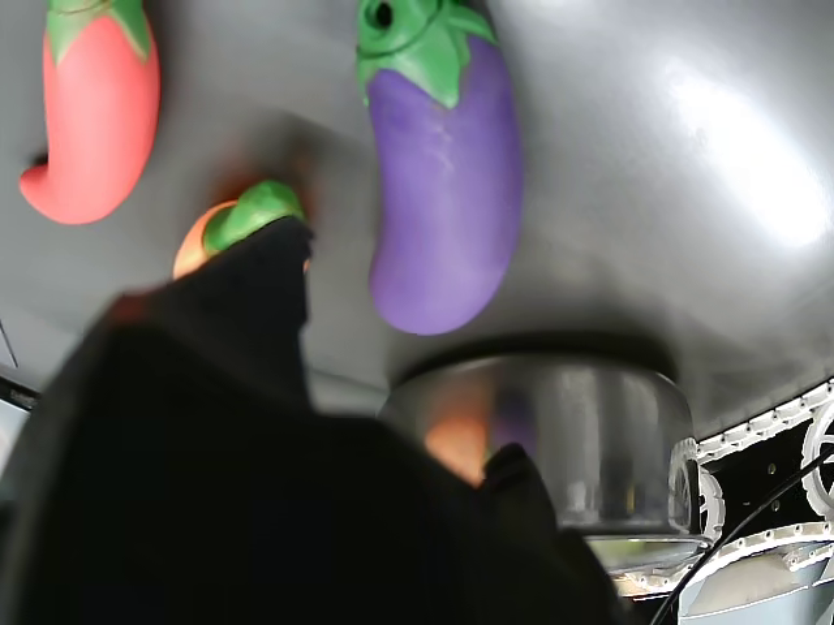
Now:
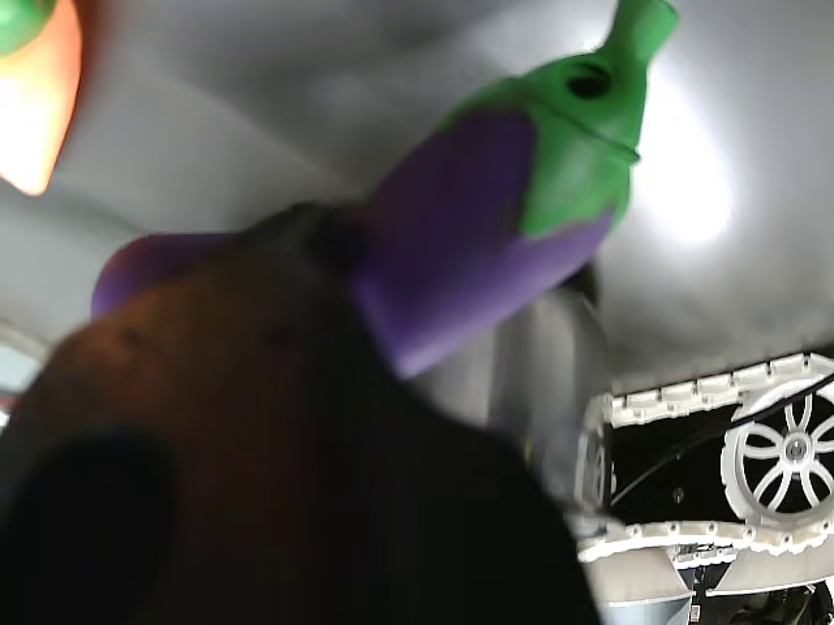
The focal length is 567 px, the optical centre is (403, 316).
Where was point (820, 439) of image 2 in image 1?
out of view
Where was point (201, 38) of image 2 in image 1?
[357, 259]
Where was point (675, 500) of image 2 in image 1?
[774, 511]
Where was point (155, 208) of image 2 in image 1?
[334, 360]
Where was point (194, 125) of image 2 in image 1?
[361, 309]
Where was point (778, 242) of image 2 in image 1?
[797, 299]
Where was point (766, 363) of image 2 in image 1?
[827, 382]
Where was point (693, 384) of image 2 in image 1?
[773, 412]
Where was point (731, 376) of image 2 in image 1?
[801, 399]
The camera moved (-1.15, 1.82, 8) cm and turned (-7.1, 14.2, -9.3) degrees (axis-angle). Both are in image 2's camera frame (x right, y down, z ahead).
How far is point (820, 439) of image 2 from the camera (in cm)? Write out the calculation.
In image 1: out of view, so can't triangulate
Depth by eye: about 23.6 cm
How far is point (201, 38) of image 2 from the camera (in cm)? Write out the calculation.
In image 1: (357, 259)
Lens distortion: too large to triangulate
Depth by eye: about 12.5 cm
